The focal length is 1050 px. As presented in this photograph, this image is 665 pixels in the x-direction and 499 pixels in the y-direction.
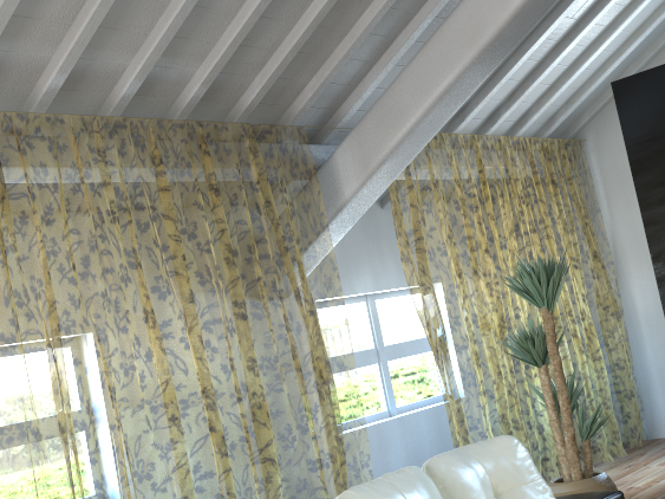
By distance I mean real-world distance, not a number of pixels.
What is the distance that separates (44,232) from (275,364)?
105 inches

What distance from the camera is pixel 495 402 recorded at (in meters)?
13.0

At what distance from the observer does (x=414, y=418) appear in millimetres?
7764

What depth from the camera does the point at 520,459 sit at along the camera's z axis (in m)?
3.82

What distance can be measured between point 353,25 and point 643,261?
3.86 meters

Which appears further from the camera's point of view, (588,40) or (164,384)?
(164,384)

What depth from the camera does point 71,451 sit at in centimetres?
854

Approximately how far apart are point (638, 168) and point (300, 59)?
7.87 ft

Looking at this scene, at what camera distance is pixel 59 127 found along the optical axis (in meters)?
10.00

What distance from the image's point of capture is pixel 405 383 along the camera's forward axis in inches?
316

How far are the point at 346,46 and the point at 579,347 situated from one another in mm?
15054

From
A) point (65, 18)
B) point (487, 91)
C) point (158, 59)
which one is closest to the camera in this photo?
point (65, 18)

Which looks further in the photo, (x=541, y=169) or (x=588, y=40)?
(x=541, y=169)

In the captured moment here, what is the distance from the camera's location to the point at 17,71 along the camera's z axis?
481 centimetres

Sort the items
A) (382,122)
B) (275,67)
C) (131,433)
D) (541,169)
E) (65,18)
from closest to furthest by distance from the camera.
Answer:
(65,18) < (275,67) < (382,122) < (131,433) < (541,169)

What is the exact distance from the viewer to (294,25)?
5581 mm

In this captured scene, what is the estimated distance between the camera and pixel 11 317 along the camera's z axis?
30.6 ft

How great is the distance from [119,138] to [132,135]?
2.45ft

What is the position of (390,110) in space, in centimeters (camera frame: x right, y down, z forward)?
(34, -80, 604)

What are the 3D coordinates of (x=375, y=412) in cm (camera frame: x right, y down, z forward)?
(32, 119, 770)

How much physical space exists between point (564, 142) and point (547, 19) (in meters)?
8.56

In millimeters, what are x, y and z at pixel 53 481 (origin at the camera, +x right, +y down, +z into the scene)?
(-2358, 1968, 9122)
